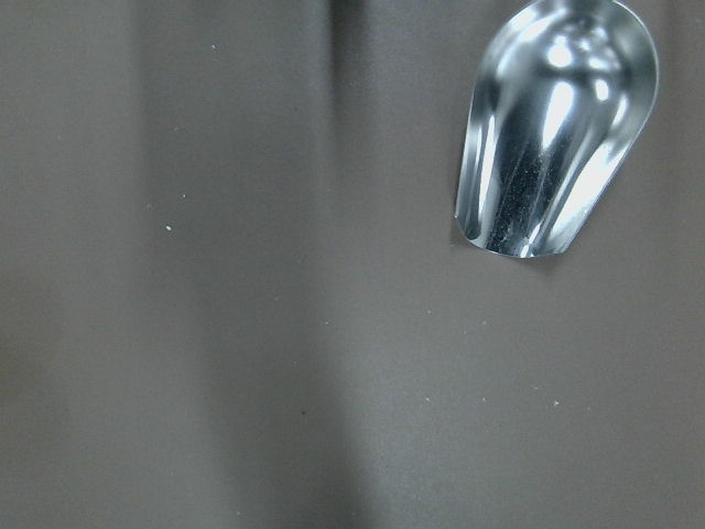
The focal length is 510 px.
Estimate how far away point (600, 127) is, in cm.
29.0
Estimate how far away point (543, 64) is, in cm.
28.9
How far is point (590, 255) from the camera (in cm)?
31.9
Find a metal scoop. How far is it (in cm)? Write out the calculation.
Location: (556, 132)
Opposite edges: (469, 103), (632, 147)
Span in the image = sqrt((632 - 469)^2 + (147 - 103)^2) = 169 px
Actual span: about 9.6 cm
Depth = focal length * actual span / span in the image = 510 * 9.6 / 169 = 29.0 cm
